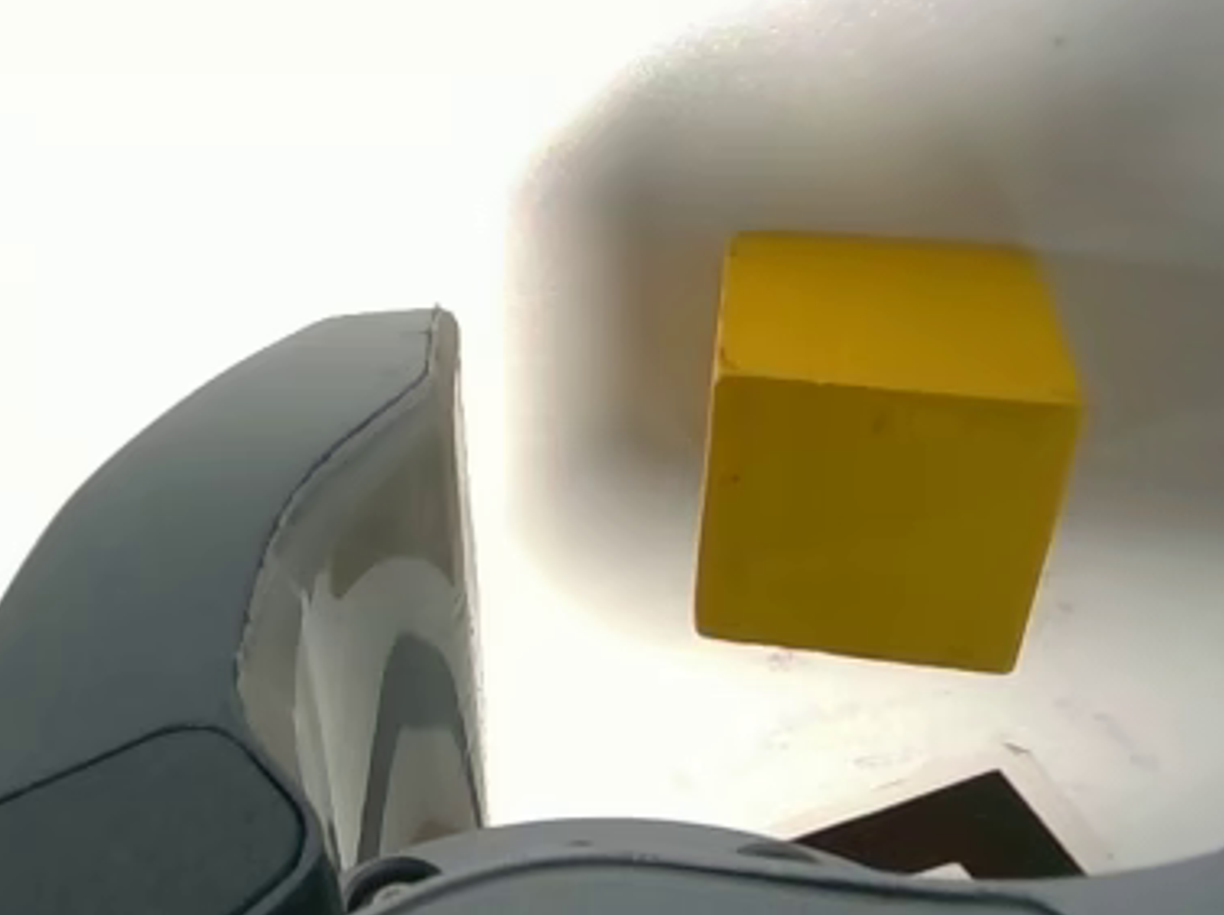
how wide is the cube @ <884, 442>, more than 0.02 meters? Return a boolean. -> True
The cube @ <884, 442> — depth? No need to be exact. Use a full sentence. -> The camera sees the cube @ <884, 442> at a depth of 0.14 meters.
